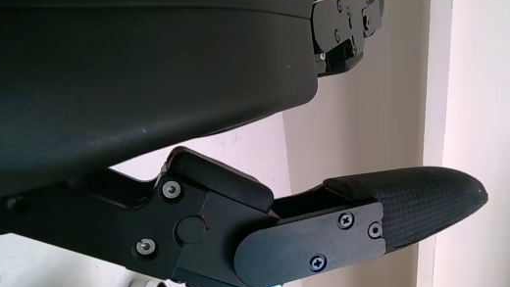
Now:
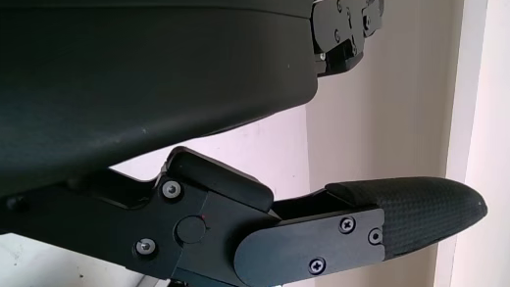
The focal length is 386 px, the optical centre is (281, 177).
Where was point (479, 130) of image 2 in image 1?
[452, 126]
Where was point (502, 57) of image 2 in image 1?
[471, 54]
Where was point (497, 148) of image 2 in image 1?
[471, 142]
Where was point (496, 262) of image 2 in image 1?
[476, 251]
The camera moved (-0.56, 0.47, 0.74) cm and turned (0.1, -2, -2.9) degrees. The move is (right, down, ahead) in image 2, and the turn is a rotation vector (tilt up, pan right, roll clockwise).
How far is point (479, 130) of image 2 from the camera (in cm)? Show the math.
In image 1: (452, 126)
Lens distortion: small
With the camera's turn undone = (452, 126) rotated by (-0.1, 2, 2.9) degrees = (471, 135)
Parallax in x = 471 - 479 = -8 px, too small to triangulate
Depth ≈ 44.7 cm
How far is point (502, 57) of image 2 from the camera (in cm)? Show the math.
In image 1: (471, 54)
Lens distortion: small
With the camera's turn undone = (471, 54) rotated by (-0.1, 2, 2.9) degrees = (494, 63)
Parallax in x = 494 - 502 = -8 px, too small to triangulate
Depth ≈ 41.0 cm
